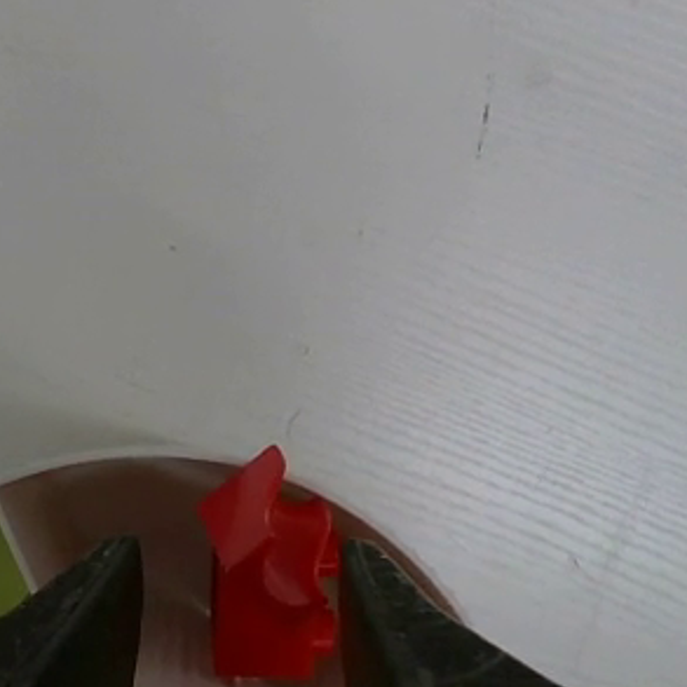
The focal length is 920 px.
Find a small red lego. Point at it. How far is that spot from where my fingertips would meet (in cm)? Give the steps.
Where the fingertips would meet: at (233, 559), depth ~ 14.9 cm
Small red lego: at (275, 545), depth ~ 16.7 cm
Forward = object depth - fingertip depth = 16.7 - 14.9 = 1.8 cm
Right of the fingertips ~ 0.7 cm
Down from the fingertips ~ -0.1 cm
Distance = sqrt(forward**2 + right**2 + down**2) = sqrt(1.8**2 + 0.7**2 + (-0.1)**2) = 1.9 cm
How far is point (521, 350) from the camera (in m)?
0.273
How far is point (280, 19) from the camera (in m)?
0.264
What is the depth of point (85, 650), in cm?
11.4
